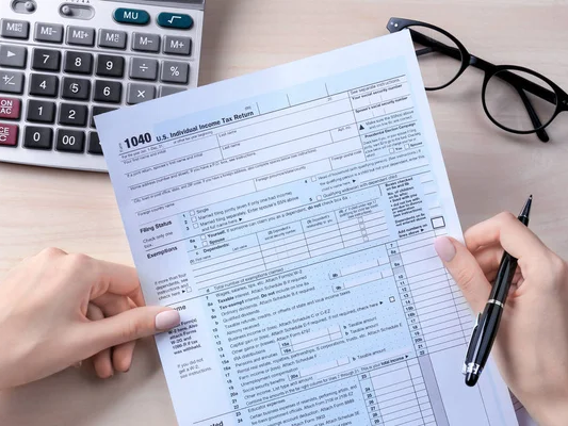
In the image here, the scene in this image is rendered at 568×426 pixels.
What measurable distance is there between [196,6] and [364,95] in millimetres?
191

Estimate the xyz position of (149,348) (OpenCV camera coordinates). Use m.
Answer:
(-0.13, 0.13, 0.71)

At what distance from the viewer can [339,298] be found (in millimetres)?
678

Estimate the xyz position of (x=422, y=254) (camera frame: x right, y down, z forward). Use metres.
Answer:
(0.13, 0.04, 0.68)

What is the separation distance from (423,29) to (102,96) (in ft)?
1.10

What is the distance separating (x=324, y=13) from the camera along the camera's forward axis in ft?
2.45

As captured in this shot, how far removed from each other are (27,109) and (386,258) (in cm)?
38

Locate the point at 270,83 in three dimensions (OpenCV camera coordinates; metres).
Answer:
(-0.01, -0.12, 0.68)

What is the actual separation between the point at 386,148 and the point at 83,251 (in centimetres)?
32

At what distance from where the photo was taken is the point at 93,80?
2.33 ft

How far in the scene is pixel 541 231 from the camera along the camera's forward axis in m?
0.74

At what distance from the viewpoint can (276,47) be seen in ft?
2.45

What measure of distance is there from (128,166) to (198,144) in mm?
68

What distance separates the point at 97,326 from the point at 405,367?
0.29m

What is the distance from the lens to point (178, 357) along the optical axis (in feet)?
2.22

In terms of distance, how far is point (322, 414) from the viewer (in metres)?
0.68

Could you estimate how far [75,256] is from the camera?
0.67 m

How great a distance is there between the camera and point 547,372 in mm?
647
